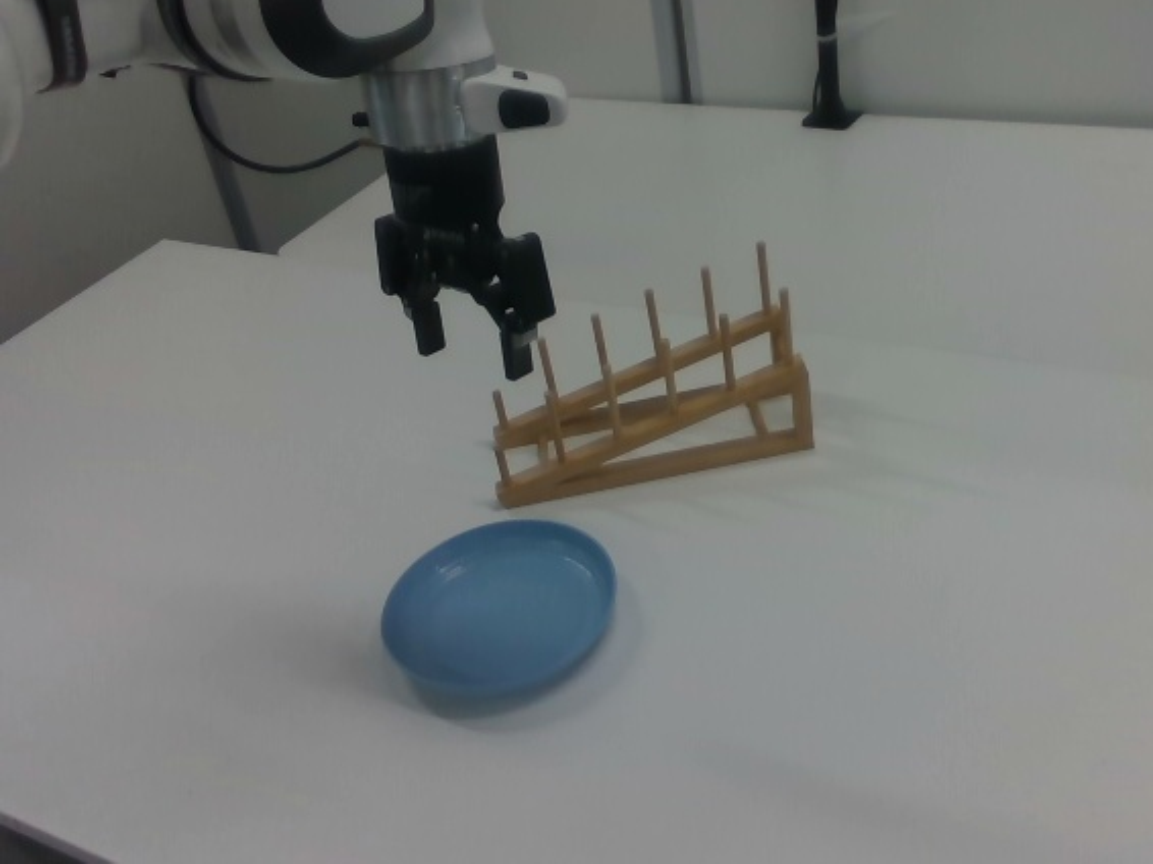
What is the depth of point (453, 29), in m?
0.76
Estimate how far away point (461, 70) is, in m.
0.77
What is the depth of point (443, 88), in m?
0.77
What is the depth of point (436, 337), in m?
0.91
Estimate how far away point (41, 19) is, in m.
0.67
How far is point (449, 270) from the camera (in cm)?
83.6
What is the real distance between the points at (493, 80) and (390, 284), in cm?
19.2
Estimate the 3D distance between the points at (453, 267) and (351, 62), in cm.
17.2
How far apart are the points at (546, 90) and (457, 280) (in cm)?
14.7
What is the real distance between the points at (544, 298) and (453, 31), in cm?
18.0
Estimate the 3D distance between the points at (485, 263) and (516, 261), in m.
0.03
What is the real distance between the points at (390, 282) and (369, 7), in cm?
25.0
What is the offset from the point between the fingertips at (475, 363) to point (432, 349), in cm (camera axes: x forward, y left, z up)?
2.4, 3.5, 1.1
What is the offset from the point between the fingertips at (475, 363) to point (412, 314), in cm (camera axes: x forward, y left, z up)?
0.7, 4.7, 3.6
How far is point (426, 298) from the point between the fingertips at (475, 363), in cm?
6.1
